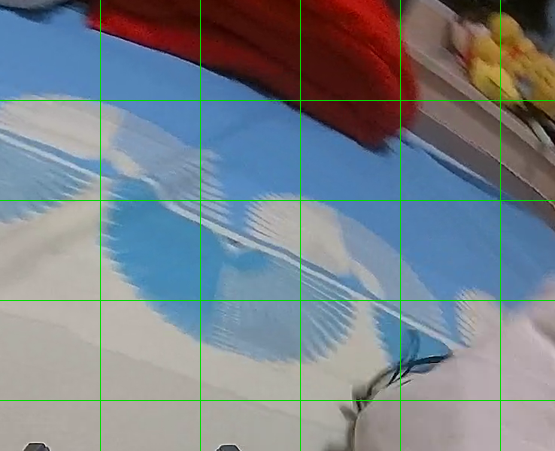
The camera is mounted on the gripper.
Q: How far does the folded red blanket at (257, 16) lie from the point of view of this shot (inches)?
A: Somewhere near 32.6 inches.
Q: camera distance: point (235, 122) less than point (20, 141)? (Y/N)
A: N.
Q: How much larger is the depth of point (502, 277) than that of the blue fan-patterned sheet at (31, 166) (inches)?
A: Looks like 16.9 inches.
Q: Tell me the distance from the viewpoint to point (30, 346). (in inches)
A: 13.1 inches.
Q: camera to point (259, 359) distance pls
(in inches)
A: Roughly 17.4 inches.
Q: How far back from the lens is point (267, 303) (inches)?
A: 19.9 inches from the camera.
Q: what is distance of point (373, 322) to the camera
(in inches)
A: The camera is 22.7 inches from point (373, 322).
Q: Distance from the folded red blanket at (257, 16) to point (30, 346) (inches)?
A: 25.8 inches
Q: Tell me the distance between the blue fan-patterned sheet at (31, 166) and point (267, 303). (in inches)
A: 9.9 inches or so.
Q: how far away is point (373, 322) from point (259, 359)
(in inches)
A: Close to 7.0 inches.
